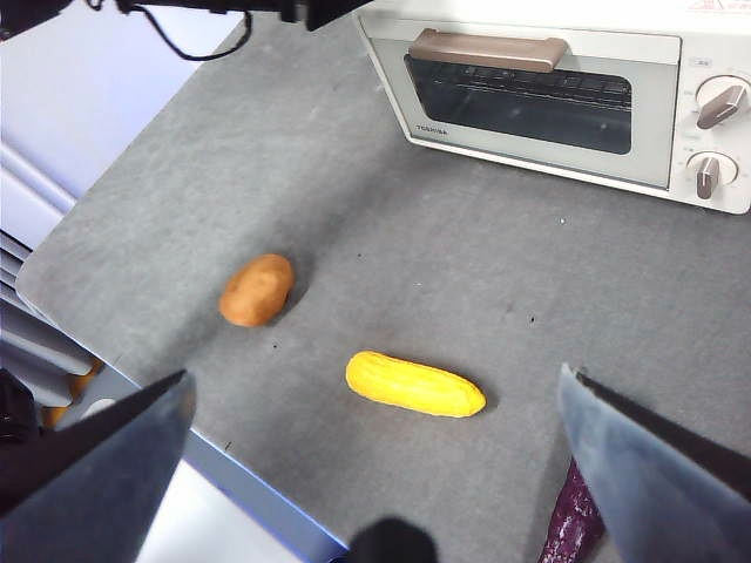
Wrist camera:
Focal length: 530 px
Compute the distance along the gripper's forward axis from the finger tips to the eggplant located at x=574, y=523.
17.4 cm.

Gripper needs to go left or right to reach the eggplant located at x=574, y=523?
Right.

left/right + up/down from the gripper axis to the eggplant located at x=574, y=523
Right: 13.5 cm; down: 22.7 cm.

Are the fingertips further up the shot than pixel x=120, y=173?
No.

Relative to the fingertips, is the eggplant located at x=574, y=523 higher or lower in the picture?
Lower.

